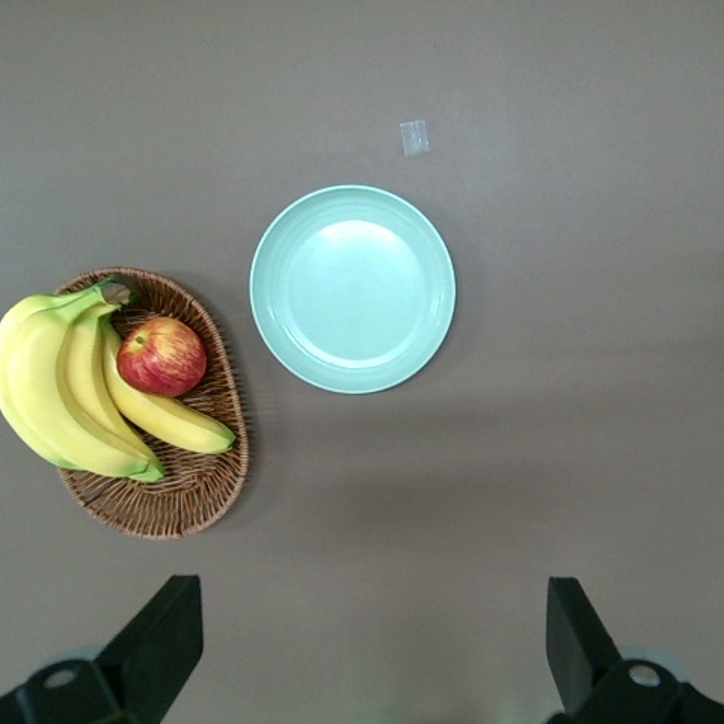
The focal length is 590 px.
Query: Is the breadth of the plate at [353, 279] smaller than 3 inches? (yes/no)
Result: No
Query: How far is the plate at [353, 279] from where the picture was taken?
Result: It's 22.7 inches away.
